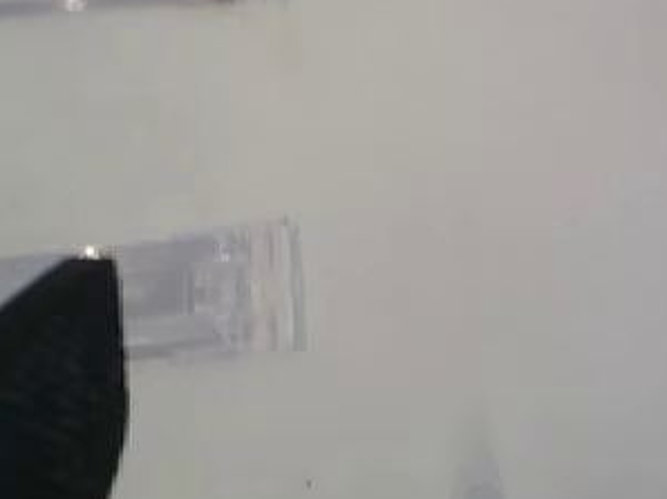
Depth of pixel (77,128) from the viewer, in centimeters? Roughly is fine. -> approx. 35 centimeters
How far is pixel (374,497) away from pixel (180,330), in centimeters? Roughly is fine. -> approx. 7 centimeters
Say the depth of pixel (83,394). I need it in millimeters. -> approx. 113 millimeters
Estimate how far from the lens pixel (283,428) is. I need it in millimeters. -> approx. 311 millimeters
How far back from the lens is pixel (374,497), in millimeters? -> approx. 302 millimeters
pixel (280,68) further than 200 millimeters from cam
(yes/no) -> yes
